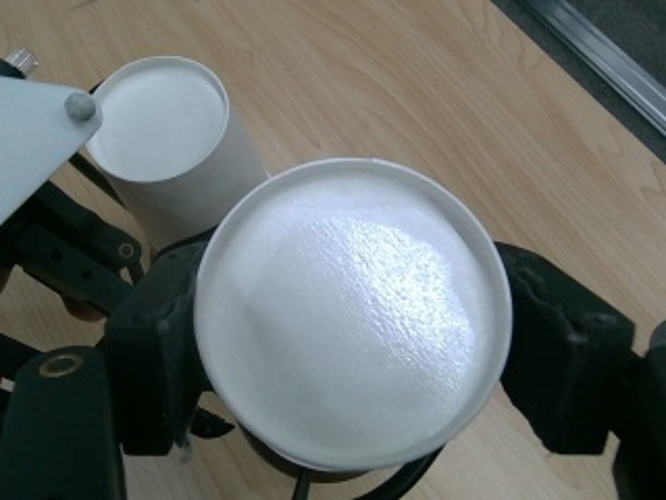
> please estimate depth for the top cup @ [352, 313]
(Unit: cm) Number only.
8
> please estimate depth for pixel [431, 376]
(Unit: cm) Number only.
8
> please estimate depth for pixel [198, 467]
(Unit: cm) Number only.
26
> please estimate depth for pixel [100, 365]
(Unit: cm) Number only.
6
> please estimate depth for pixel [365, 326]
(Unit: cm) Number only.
8
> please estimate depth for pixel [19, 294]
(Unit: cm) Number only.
29
